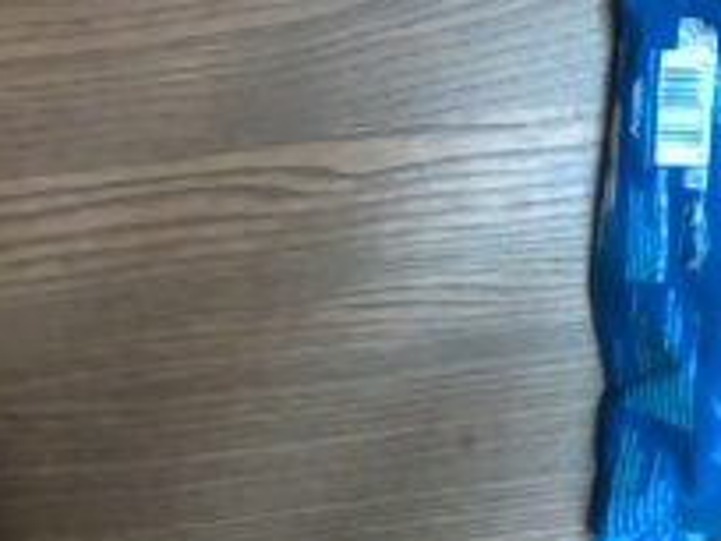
Input: Do you see a blue bar wrapper anywhere? (Y/N)
Output: Y.
Input: How distant is the surface at (x=482, y=235) from the surface at (x=238, y=8)? Tell me briefly.
Output: Roughly 11.3 centimetres.
